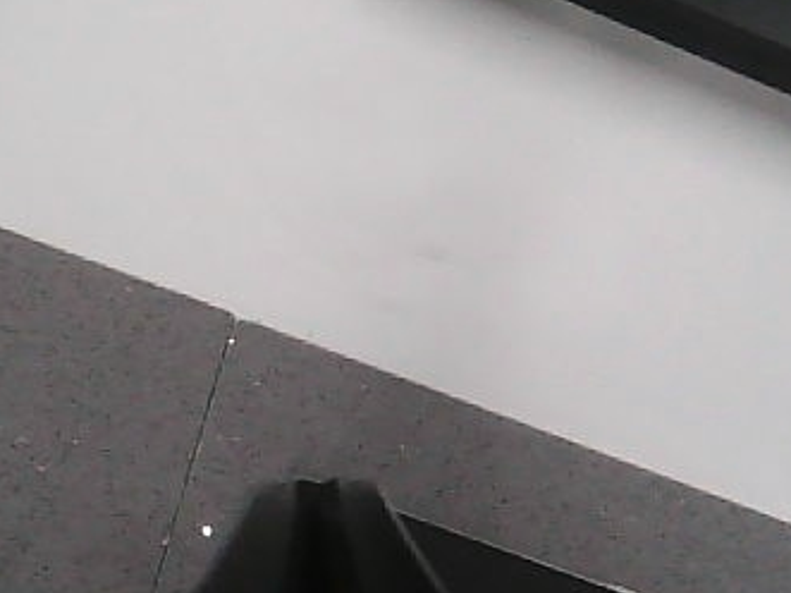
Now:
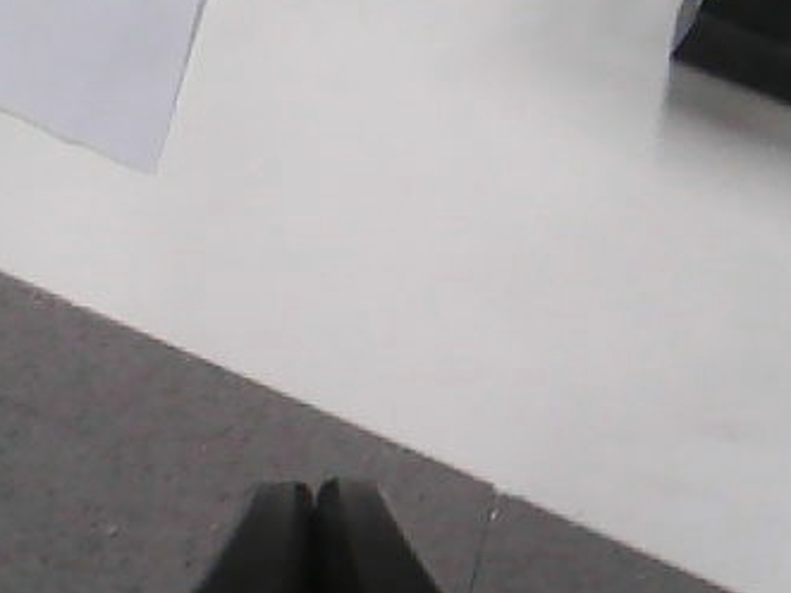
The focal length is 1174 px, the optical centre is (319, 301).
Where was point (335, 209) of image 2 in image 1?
[58, 56]
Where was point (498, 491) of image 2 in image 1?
[235, 318]
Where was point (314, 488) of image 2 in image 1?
[54, 329]
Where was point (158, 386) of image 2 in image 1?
out of view
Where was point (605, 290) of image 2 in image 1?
[320, 130]
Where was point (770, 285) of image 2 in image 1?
[464, 122]
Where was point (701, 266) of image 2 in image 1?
[403, 106]
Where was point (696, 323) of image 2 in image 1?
[402, 159]
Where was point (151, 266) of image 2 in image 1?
out of view
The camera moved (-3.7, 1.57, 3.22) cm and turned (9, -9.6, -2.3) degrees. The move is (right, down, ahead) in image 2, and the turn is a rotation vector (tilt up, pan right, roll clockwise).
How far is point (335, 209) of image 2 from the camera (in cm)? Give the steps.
Same point in image 1: (58, 56)
Lens distortion: small
Corrected for the turn = (58, 56) rotated by (-9, 9.6, 2.3) degrees = (268, 241)
Parallax in x = 268 - 335 = -67 px
Pixels from centre = 268 - 319 = -51 px
Depth = (focal length × move right - pixels from centre × move ahead) / parallax = (1174 × (-3.7) - (-51) × 3.22) / (-67) = (-4343.8 - (-164.22)) / (-67) = -4179.58 / (-67) = 62.4 cm
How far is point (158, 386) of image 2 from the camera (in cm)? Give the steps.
Same point in image 1: out of view, so can't triangulate
Estimated depth ≈ 67.8 cm
